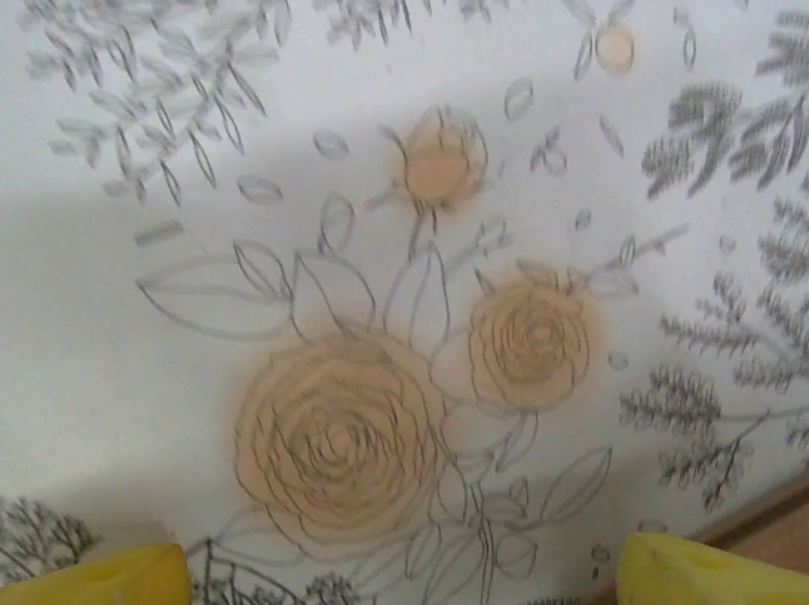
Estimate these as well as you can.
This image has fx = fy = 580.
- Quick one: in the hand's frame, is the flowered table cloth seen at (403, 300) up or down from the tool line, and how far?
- Up 3.4 centimetres
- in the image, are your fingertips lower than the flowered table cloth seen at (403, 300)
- Yes
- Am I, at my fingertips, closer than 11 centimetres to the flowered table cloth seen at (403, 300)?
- Yes
